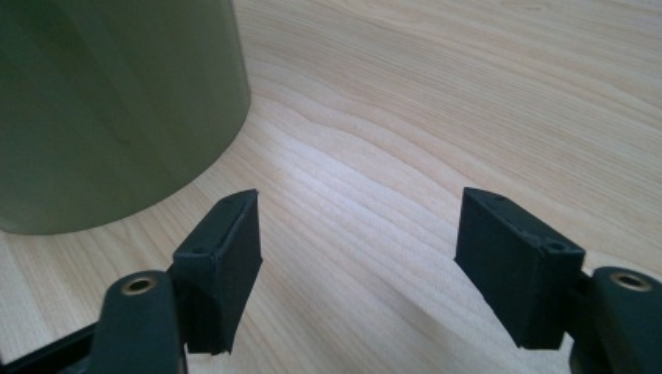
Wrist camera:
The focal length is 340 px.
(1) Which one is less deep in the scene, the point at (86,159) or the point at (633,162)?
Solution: point at (86,159)
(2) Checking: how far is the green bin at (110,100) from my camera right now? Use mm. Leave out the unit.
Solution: 122
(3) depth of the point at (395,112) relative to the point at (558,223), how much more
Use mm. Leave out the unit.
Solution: 49
